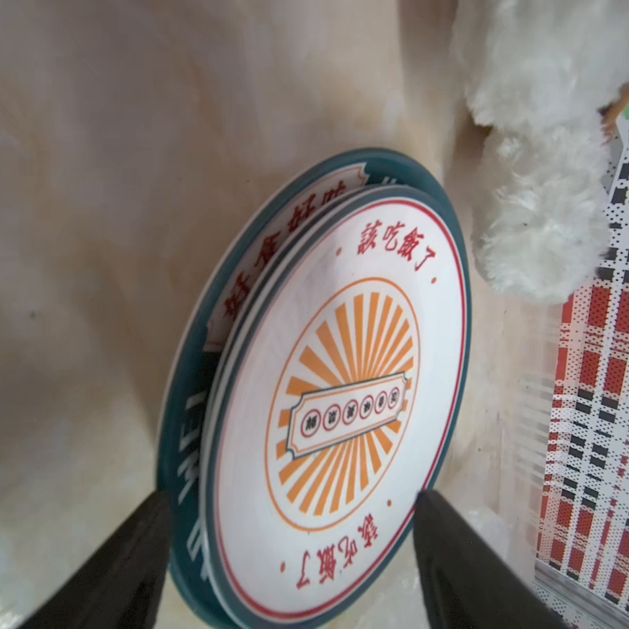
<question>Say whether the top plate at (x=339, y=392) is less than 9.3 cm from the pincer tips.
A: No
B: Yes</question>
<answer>B: Yes</answer>
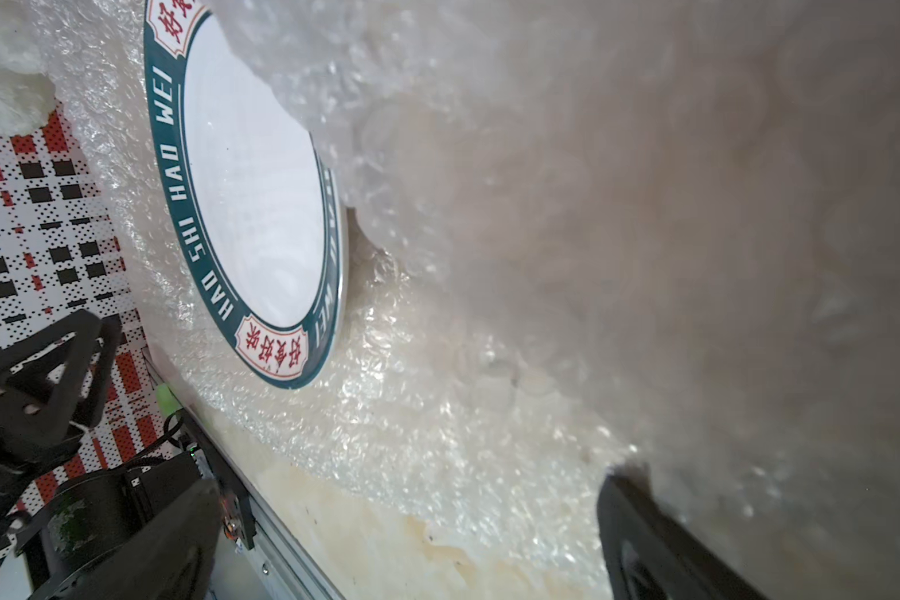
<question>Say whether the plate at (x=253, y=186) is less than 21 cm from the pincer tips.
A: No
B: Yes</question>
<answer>B: Yes</answer>
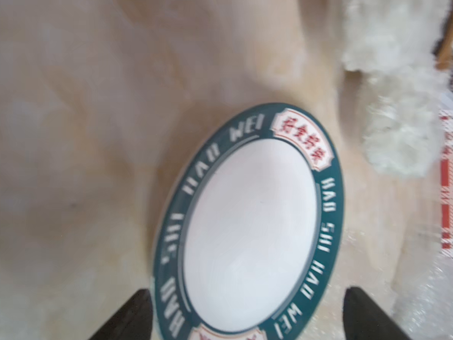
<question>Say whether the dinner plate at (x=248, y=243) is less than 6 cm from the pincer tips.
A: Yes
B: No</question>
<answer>B: No</answer>
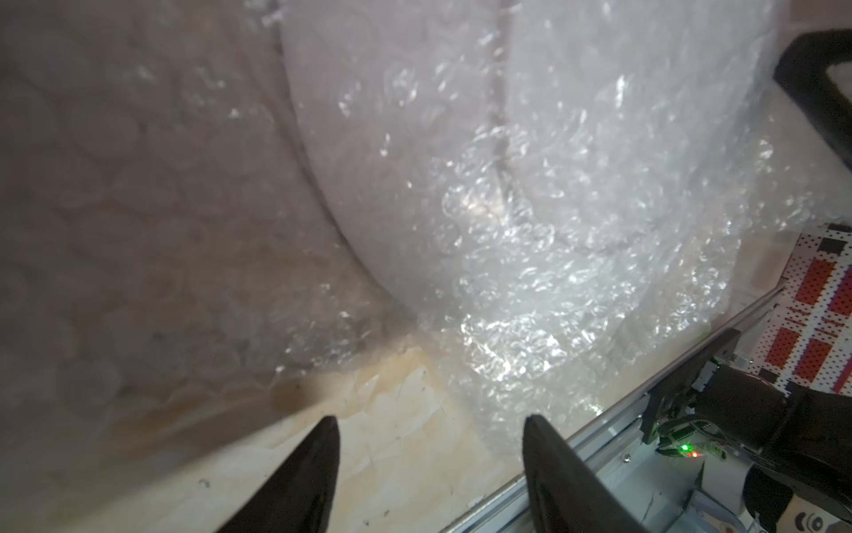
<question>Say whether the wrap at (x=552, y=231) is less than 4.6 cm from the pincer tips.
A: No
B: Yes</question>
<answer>A: No</answer>
